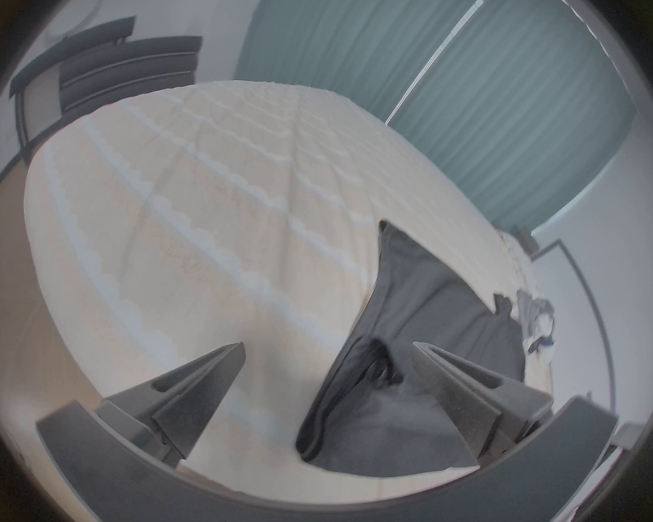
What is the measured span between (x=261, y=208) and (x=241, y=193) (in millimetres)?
27

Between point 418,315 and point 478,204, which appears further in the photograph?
point 478,204

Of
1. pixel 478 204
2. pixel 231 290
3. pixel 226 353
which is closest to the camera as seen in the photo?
pixel 226 353

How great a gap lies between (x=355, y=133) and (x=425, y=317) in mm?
519

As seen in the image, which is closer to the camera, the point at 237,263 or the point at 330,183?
the point at 237,263

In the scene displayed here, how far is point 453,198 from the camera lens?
68.2 centimetres

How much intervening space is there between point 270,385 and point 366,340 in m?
0.086

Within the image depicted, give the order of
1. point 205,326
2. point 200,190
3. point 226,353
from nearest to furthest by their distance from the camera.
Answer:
point 226,353 < point 205,326 < point 200,190

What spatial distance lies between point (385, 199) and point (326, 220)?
0.530 ft

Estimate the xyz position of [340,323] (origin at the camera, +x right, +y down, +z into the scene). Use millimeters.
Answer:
(12, 54, 153)

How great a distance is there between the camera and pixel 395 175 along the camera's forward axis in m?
0.414

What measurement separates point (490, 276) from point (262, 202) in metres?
0.656

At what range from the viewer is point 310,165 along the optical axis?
0.252 m

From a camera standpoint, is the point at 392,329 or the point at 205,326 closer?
the point at 205,326

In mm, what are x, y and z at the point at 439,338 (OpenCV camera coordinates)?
(142, 98, 196)

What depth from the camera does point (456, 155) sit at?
1.124 m

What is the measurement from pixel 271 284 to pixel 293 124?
0.336 metres

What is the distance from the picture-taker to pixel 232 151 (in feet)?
0.639

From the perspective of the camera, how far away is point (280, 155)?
0.230 m

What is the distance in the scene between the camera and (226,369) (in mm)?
75

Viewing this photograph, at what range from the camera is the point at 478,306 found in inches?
11.39

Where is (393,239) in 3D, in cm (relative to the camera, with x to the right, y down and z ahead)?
(9.3, -3.0, 24.4)

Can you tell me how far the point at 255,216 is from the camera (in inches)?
6.39
